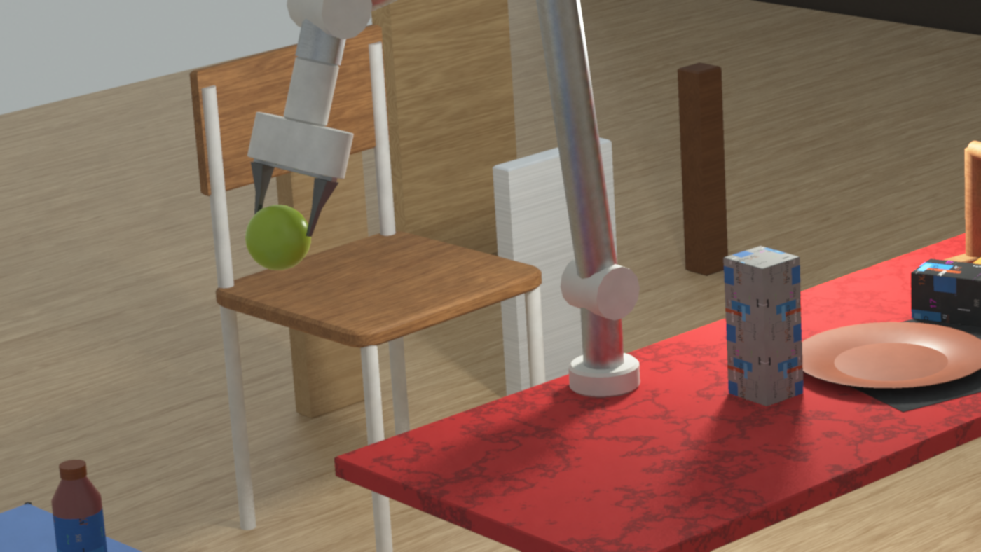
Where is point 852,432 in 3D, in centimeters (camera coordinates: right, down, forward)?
(46.9, 20.3, 365.1)

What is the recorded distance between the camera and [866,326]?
3996mm

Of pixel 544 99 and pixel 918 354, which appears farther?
pixel 544 99

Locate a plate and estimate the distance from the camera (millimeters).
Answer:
(891, 354), 3908 millimeters

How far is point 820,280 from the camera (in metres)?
6.243

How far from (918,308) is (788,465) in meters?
0.582

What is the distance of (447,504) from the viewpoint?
351.0 cm

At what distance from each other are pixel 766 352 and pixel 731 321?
0.070 meters

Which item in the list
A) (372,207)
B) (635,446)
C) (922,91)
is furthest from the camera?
(922,91)

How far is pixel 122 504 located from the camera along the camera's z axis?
523.2 cm

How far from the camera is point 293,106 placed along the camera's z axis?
11.376 ft

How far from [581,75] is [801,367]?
496 mm

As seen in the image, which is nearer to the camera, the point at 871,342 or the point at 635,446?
the point at 635,446

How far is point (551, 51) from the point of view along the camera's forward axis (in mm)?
3682

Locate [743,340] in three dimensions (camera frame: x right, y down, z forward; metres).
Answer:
(0.338, 0.087, 3.765)

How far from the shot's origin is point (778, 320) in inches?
147.21

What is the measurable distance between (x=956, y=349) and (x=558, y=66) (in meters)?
0.704

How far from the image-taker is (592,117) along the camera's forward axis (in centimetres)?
372.1
